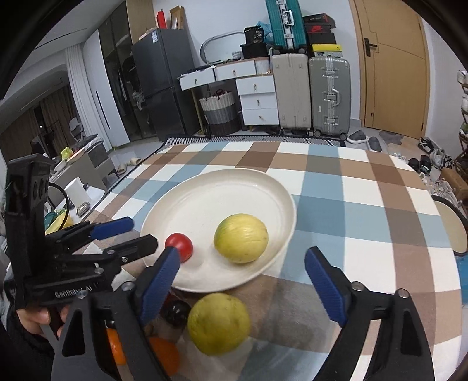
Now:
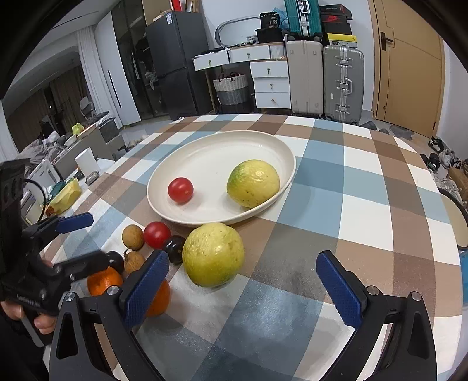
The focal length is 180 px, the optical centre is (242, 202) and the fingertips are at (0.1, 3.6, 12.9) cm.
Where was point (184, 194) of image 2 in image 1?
[183, 254]
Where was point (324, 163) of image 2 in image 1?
[323, 200]
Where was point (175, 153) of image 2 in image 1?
[166, 197]
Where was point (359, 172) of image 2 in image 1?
[360, 208]
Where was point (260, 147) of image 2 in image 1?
[255, 187]
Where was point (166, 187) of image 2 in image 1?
[161, 241]
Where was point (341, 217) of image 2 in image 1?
[345, 265]
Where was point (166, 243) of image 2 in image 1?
[169, 307]
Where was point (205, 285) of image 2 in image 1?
[213, 355]
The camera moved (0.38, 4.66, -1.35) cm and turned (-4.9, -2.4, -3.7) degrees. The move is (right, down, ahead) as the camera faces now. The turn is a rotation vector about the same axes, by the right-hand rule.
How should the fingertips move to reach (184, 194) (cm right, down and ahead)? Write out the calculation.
Same point in image 1: (183, 254)
Lens distortion: too large to triangulate
Depth by eye ≈ 22.4 cm
Right of the camera ≈ -7.5 cm
Down from the camera ≈ -1.1 cm
From the fingertips = (right, down, depth) − fingertips = (-7.5, -1.1, 22.4) − (0.1, 3.6, 12.9) = (-7.6, -4.7, 9.5) cm
Is that point where the fingertips would close? no
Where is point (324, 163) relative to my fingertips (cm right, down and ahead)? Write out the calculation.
Same point in image 1: (323, 200)
Lens distortion: too large to triangulate
Depth by eye ≈ 26.0 cm
Right of the camera ≈ 13.0 cm
Down from the camera ≈ -6.2 cm
From the fingertips = (right, down, depth) − fingertips = (13.0, -6.2, 26.0) − (0.1, 3.6, 12.9) = (12.9, -9.8, 13.1) cm
Is that point where the fingertips would close? no
